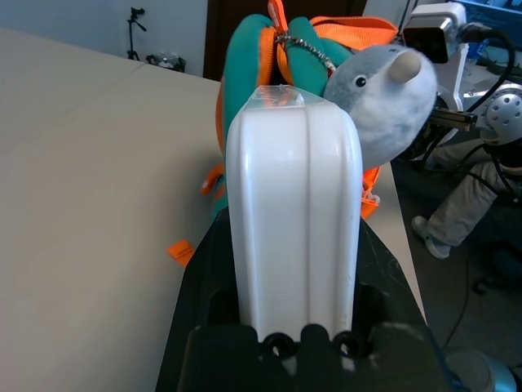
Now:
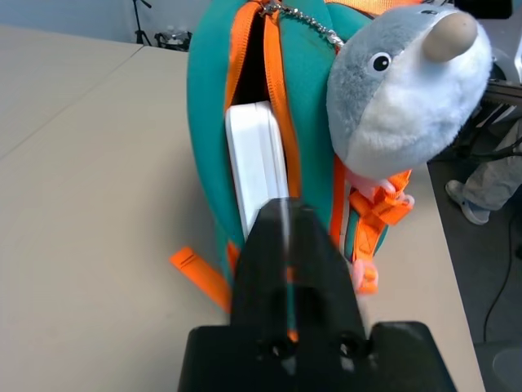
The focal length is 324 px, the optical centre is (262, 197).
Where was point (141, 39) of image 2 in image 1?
[132, 59]
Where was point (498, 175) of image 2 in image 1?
[458, 212]
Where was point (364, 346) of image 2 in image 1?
on the gripper
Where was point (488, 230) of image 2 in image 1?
[448, 265]
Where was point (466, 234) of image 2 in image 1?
[429, 267]
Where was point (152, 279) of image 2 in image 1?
[151, 266]
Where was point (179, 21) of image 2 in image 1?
[172, 47]
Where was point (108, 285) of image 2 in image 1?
[110, 268]
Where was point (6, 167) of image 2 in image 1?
[14, 157]
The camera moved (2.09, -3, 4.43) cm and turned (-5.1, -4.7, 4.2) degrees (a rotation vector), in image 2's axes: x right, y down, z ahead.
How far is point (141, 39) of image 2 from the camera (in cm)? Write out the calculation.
Same point in image 1: (132, 59)
Lens distortion: small
Corrected for the turn = (132, 59) rotated by (5.1, 4.7, -4.2) degrees = (147, 38)
Shift in x = 147 - 141 = 6 px, too small to triangulate
Depth by eye: about 238.4 cm
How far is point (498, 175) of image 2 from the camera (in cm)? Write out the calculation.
Same point in image 1: (458, 212)
Lens distortion: small
Corrected for the turn = (458, 212) rotated by (5.1, 4.7, -4.2) degrees = (496, 167)
Shift in y = 167 - 175 = -8 px, too small to triangulate
Depth by eye: about 133.5 cm
